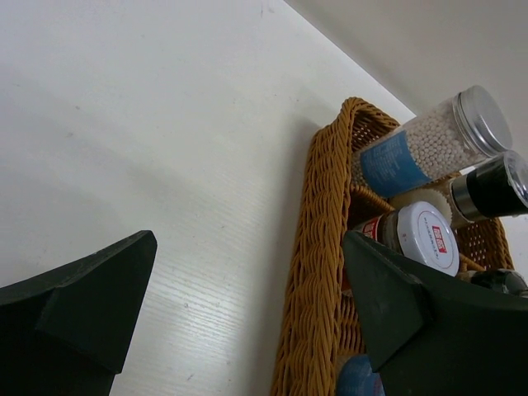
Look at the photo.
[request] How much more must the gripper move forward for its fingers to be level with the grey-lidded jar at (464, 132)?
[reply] 0.11 metres.
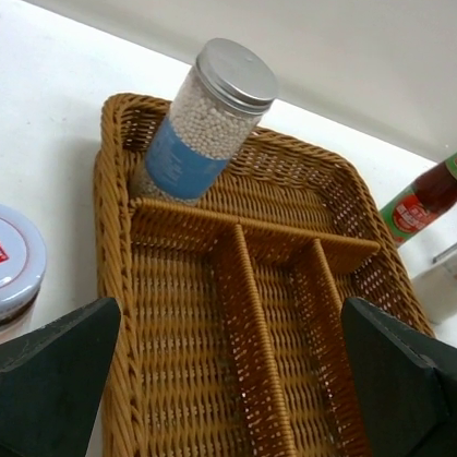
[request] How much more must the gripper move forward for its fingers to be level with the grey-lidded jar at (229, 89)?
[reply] 0.17 metres.
